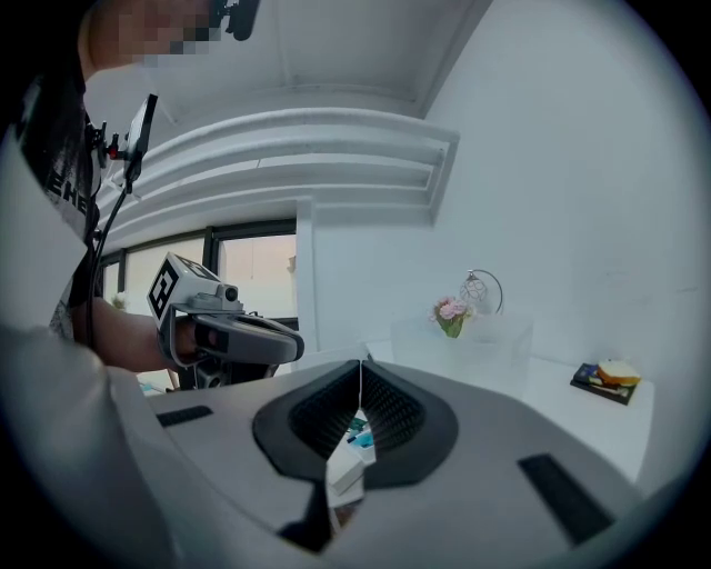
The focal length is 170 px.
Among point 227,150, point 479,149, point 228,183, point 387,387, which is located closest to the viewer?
point 387,387

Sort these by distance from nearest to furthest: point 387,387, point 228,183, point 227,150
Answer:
point 387,387, point 227,150, point 228,183

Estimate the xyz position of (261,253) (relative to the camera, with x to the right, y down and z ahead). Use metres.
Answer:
(-0.869, -0.236, 1.371)

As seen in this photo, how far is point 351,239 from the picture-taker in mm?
1184

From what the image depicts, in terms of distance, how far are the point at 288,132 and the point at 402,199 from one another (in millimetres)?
972

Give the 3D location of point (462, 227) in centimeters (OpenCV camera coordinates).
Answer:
(65.0, -33.2, 92.9)

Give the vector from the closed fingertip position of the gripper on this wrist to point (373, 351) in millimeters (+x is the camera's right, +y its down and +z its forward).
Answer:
(93, 355, 805)

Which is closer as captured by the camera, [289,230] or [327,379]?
[327,379]

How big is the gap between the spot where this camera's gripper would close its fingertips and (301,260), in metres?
1.06

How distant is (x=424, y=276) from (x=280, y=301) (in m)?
1.19

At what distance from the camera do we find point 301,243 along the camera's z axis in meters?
1.09

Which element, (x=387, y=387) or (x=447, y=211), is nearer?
(x=387, y=387)

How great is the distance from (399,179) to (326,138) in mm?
699

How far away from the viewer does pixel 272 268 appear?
1.37 m

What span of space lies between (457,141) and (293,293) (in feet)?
5.46

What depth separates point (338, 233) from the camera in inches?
46.33

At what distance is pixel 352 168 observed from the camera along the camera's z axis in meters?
1.14

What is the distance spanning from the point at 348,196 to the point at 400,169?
0.47m

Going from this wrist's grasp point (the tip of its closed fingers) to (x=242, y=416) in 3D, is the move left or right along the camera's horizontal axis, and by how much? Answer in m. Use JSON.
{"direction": "left", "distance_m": 0.032}

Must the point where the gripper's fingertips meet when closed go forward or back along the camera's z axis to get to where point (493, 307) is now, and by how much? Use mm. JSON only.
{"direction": "forward", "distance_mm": 592}

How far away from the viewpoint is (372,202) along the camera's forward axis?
1242 mm

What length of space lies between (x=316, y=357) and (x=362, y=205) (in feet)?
3.57

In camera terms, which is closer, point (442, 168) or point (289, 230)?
point (442, 168)

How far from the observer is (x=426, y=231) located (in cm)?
126.4

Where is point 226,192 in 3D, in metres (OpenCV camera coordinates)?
(-1.048, -0.691, 1.032)

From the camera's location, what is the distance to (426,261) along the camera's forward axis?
48.46 inches

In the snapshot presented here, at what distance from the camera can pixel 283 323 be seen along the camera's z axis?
129.1 centimetres
